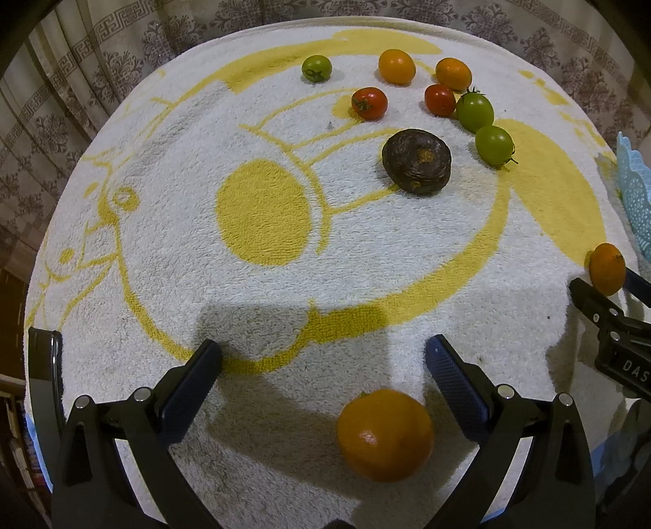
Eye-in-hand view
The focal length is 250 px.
- Along the viewing direction, how far away is point column 360, row 243 (cm)? Reply in plain English.
- 11.7 centimeters, roughly.
- Along the viewing direction, how far away is point column 365, row 150 (cm)? Reply in plain English.
- 13.8 centimeters, roughly.
- Along the viewing direction, how far away is point column 339, row 371 (cm)? Reply in plain English.
- 9.8 centimeters, roughly.
